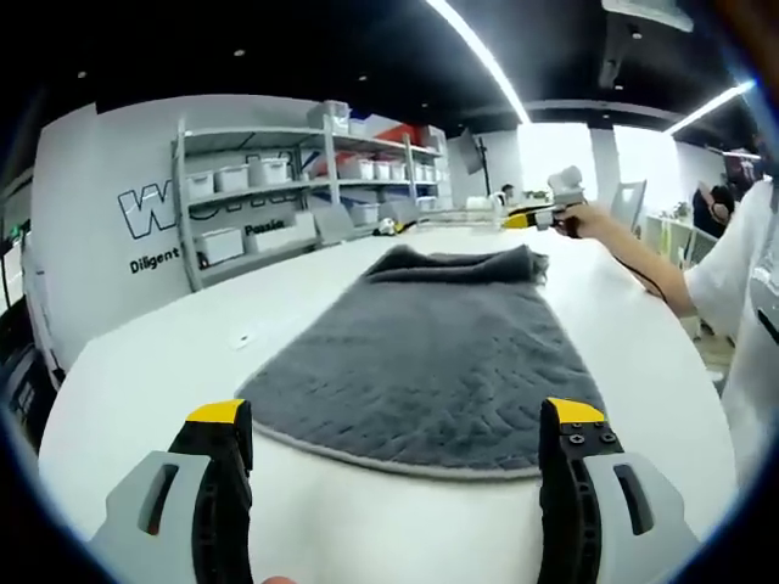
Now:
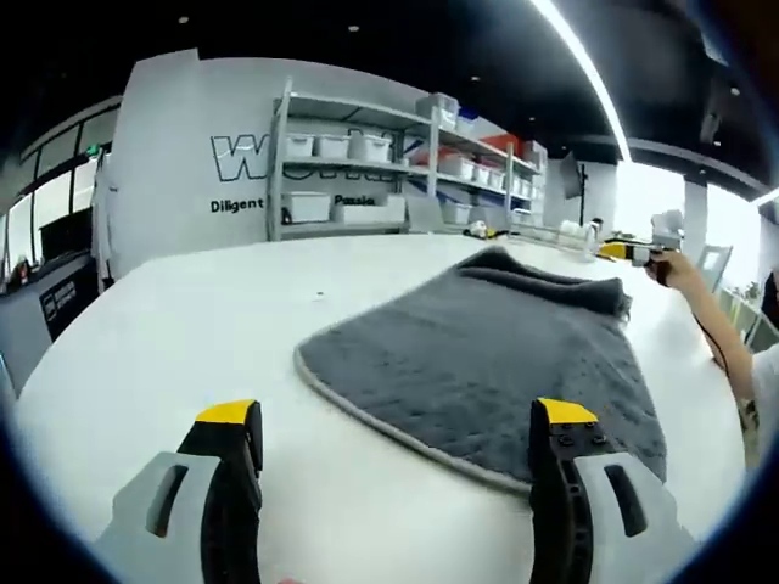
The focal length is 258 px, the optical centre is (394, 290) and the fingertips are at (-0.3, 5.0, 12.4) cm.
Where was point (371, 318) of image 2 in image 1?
[294, 349]
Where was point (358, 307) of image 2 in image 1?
[280, 342]
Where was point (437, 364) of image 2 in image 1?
[361, 377]
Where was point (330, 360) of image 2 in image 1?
[266, 401]
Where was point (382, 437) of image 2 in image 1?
[319, 458]
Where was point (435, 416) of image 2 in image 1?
[363, 428]
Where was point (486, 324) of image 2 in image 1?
[399, 326]
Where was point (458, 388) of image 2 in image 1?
[381, 396]
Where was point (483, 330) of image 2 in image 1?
[398, 333]
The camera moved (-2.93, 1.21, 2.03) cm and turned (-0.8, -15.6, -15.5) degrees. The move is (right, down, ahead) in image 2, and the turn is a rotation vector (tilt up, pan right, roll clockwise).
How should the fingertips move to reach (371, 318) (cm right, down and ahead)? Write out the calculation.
Match in image 1: (294, 349)
Lens distortion: too large to triangulate
Depth by eye ~ 28.3 cm
Right of the camera = (x - centre x) * depth / focal length = (371 - 394) * 28.3 / 258 = -2.5 cm
Down from the camera = (y - centre y) * depth / focal length = (318 - 290) * 28.3 / 258 = 3.1 cm
From the fingertips = (right, down, depth) - fingertips = (-2.5, 3.1, 28.3) - (-0.3, 5.0, 12.4) = (-2.2, -1.9, 15.9) cm
Is that point where the fingertips would close? no
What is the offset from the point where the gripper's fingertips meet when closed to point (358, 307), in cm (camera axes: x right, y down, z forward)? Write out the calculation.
Match in image 1: (280, 342)
Lens distortion: too large to triangulate
Depth by eye ~ 32.8 cm
Right of the camera = (x - centre x) * depth / focal length = (358 - 394) * 32.8 / 258 = -4.6 cm
Down from the camera = (y - centre y) * depth / focal length = (307 - 290) * 32.8 / 258 = 2.2 cm
From the fingertips = (right, down, depth) - fingertips = (-4.6, 2.2, 32.8) - (-0.3, 5.0, 12.4) = (-4.3, -2.8, 20.4) cm
Is that point where the fingertips would close? no
